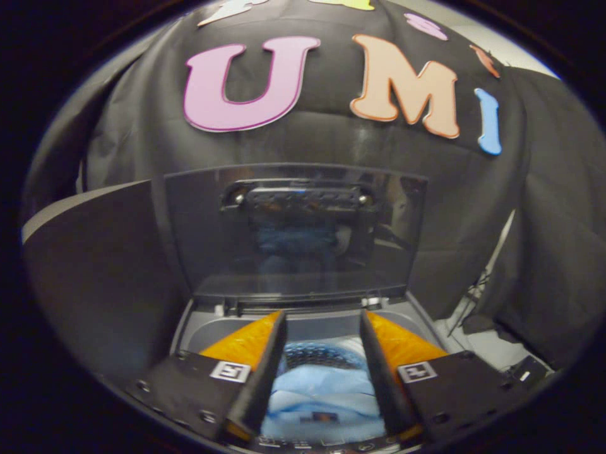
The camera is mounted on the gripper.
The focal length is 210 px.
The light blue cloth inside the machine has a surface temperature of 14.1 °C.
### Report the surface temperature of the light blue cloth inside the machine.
The light blue cloth has a surface temperature of 14.1 °C.

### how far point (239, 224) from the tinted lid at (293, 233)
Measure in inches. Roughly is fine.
3

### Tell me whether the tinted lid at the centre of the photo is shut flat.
No, the tinted lid is standing open.

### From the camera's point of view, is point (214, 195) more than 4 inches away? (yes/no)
Yes

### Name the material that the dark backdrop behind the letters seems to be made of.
Black fabric

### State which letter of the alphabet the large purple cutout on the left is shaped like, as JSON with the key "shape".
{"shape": "U"}

